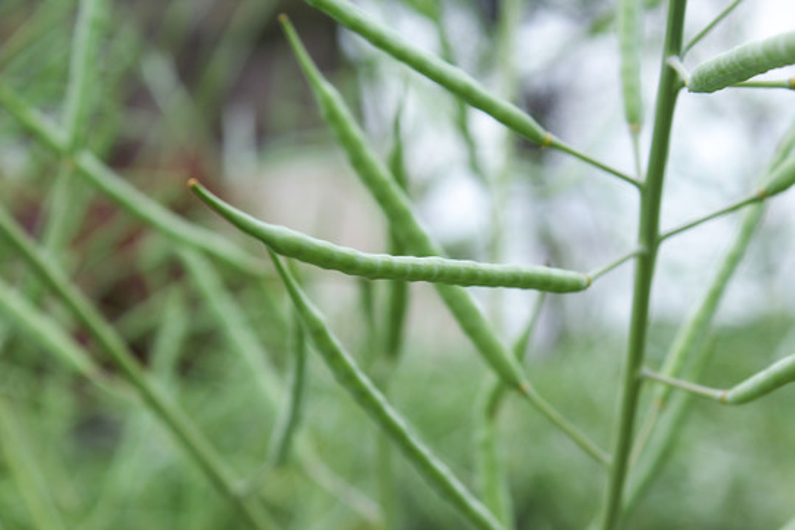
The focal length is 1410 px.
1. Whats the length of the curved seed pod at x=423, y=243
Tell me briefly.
Estimated 3.7 inches.
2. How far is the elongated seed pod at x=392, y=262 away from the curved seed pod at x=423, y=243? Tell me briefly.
About 2.2 inches.
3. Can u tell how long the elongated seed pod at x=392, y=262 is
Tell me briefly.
Around 2.1 inches long.
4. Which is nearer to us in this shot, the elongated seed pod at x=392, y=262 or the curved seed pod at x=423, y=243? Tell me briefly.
Going with the elongated seed pod.
